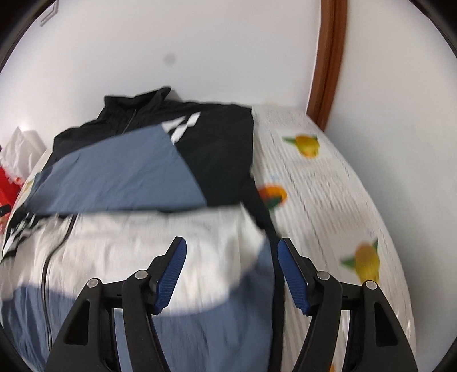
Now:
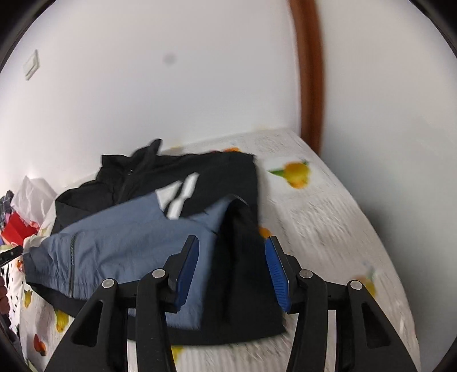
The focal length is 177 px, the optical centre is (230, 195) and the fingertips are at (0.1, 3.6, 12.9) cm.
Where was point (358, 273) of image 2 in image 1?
[364, 240]
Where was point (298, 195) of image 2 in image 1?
[309, 163]
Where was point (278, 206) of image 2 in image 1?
[291, 168]
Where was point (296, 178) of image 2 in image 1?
[307, 149]
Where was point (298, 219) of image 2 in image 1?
[310, 183]
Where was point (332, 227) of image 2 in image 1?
[341, 197]
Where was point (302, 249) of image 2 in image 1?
[315, 210]
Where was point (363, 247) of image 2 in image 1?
[368, 220]
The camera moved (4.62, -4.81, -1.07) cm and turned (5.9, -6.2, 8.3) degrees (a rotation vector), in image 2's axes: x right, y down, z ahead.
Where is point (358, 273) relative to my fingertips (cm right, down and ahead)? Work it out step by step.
Match in image 1: (364, 240)
Lens distortion: too large to triangulate
Estimated depth ≈ 16.6 cm
Right of the camera ≈ 16.5 cm
Down from the camera ≈ 10.1 cm
From the fingertips = (right, down, depth) − fingertips = (16.5, 10.1, 16.6) − (0.1, 3.6, 12.9) = (16.4, 6.5, 3.7) cm
Is that point where the fingertips would close? no
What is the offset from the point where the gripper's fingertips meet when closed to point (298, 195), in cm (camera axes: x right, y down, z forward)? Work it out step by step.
Match in image 1: (309, 163)
Lens distortion: too large to triangulate
Estimated depth ≈ 28.2 cm
Right of the camera ≈ 11.3 cm
Down from the camera ≈ 0.0 cm
From the fingertips = (right, down, depth) − fingertips = (11.3, 0.0, 28.2) − (0.1, 3.6, 12.9) = (11.2, -3.6, 15.3) cm
Is that point where the fingertips would close? no
